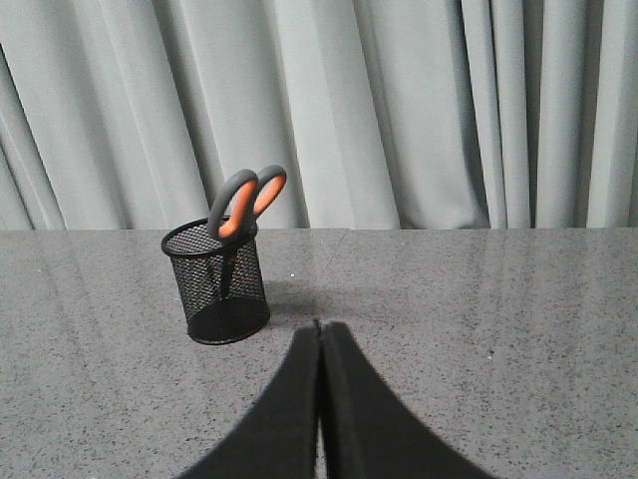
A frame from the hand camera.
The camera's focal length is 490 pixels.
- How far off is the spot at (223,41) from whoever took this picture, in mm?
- 630 mm
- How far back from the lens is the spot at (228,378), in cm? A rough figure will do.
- 41 cm
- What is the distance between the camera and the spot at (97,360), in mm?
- 457 mm
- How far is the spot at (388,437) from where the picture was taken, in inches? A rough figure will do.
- 3 in
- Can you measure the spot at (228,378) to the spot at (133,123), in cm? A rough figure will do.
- 48 cm
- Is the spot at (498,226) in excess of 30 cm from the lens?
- yes
